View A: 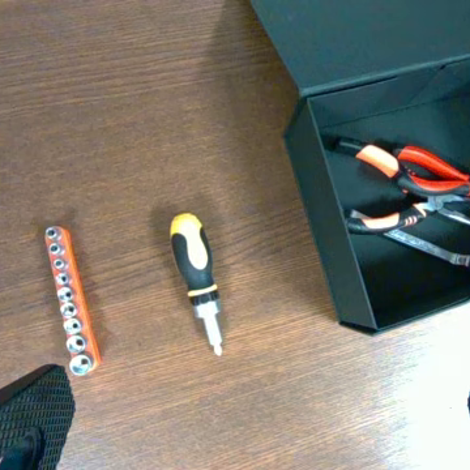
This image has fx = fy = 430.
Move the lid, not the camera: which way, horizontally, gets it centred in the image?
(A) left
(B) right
A
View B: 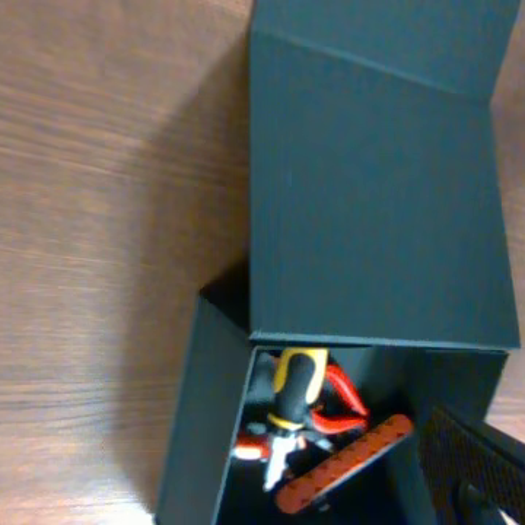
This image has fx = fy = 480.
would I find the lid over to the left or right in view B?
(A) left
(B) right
B
